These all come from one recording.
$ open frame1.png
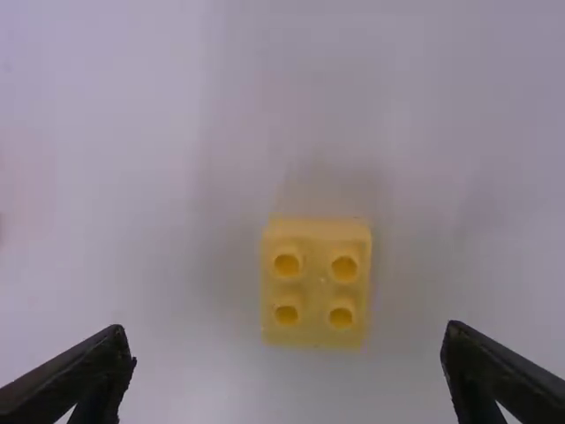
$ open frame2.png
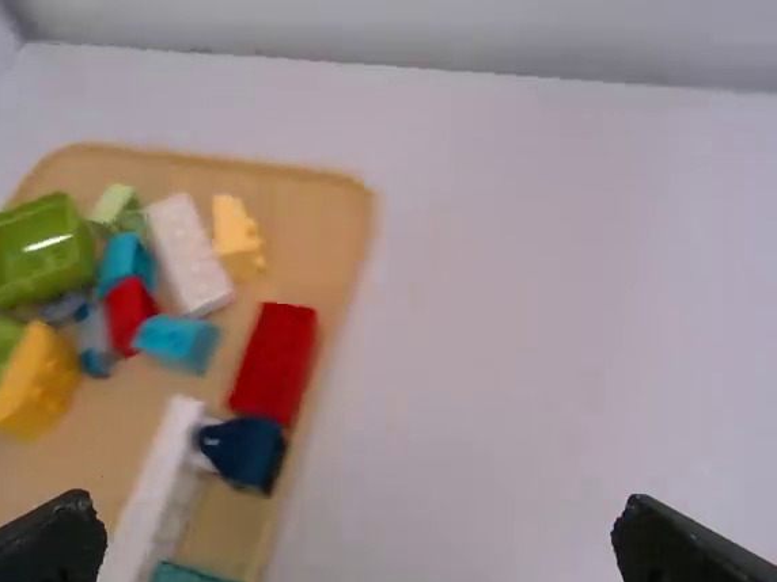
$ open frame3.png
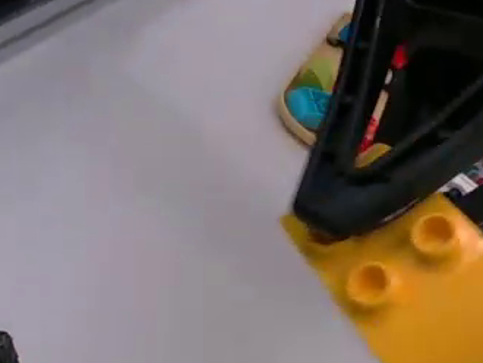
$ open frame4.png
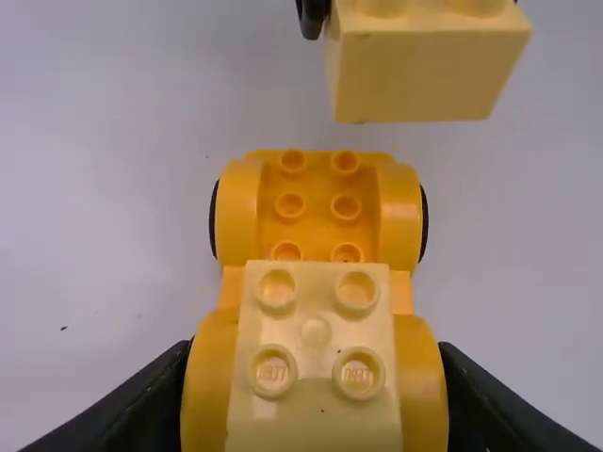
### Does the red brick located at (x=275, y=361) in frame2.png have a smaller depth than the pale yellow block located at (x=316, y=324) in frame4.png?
Nope.

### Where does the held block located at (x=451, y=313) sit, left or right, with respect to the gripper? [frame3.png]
right

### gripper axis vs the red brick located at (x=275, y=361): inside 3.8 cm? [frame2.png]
Nope.

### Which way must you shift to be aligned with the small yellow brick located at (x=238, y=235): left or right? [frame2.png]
left

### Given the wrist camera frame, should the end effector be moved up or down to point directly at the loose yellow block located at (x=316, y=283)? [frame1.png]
up

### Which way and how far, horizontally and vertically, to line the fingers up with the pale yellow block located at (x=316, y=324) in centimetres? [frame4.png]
right: 0.1, then up: 2.3

